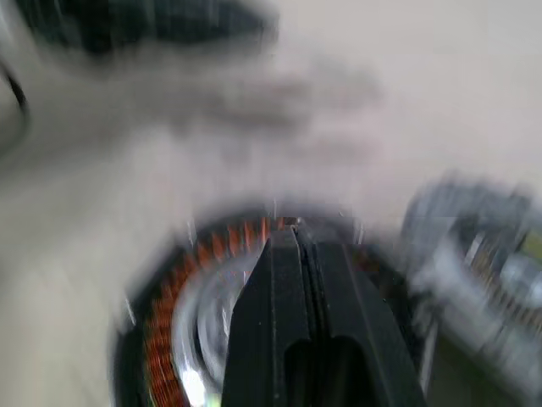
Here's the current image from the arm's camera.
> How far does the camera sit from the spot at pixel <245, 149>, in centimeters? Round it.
Approx. 20 centimeters
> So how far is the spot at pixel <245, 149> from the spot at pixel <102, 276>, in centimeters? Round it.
Approx. 10 centimeters
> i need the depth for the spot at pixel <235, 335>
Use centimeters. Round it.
Approx. 6 centimeters
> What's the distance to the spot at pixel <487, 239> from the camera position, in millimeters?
Approx. 126 millimeters
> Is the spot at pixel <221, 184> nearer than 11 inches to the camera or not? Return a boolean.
True
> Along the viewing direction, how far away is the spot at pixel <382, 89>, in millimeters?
Approx. 227 millimeters
